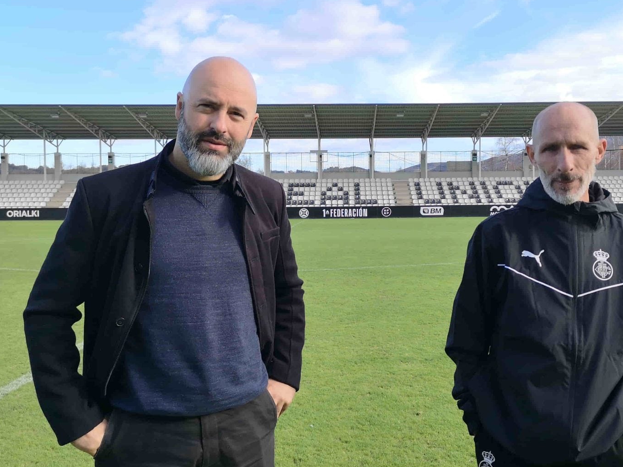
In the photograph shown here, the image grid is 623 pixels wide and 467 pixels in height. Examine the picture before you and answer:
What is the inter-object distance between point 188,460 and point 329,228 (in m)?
23.9

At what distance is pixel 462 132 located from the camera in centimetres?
4155

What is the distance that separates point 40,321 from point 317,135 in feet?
134

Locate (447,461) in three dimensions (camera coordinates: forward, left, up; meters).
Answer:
(3.48, -0.82, -1.38)

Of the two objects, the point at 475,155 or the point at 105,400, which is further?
the point at 475,155

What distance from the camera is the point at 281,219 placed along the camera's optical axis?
2.23 meters

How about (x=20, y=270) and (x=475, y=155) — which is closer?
(x=20, y=270)

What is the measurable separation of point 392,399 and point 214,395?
2.92 metres

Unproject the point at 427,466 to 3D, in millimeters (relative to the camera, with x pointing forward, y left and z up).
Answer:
(3432, -695, -1387)

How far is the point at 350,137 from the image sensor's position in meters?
43.4

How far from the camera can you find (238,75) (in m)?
1.96

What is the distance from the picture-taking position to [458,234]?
20271mm

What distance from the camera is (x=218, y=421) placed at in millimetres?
1870

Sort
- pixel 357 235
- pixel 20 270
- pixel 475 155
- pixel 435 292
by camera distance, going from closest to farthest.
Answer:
pixel 435 292
pixel 20 270
pixel 357 235
pixel 475 155

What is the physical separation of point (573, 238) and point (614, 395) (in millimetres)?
540

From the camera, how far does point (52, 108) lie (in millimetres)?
37510

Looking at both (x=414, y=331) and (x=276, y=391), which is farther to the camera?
(x=414, y=331)

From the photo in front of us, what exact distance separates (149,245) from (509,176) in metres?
44.7

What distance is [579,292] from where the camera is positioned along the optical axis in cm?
191

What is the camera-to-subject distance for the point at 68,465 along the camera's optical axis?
146 inches

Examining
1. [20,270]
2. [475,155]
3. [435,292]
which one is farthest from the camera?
[475,155]

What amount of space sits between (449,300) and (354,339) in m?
2.50

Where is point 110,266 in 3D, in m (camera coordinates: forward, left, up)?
(1.90, 0.63, -0.10)
